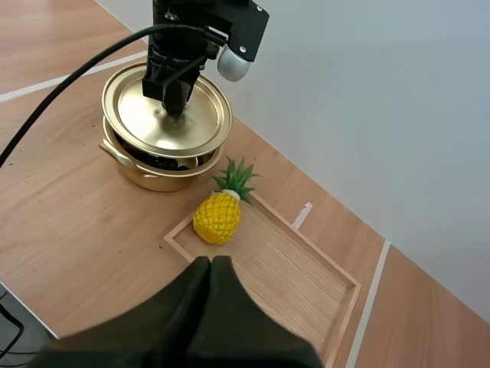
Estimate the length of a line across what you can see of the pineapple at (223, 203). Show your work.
Physical size: about 11.6 cm
Opposite edges: (203, 238), (245, 168)
Size in the image = sqrt((245 - 203)^2 + (238 - 168)^2) = 82 px
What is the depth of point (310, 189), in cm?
56.5
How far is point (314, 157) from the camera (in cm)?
55.5
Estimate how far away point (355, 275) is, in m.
0.488
